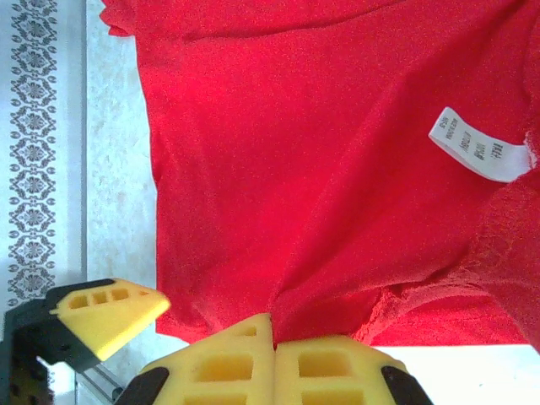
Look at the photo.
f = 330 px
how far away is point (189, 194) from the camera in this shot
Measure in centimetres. 32.6
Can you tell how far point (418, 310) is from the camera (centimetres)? 17.7
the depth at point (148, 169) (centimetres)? 42.1
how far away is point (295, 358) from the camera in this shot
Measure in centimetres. 6.8
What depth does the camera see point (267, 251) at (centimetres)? 25.7
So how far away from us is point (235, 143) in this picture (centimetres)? 28.2
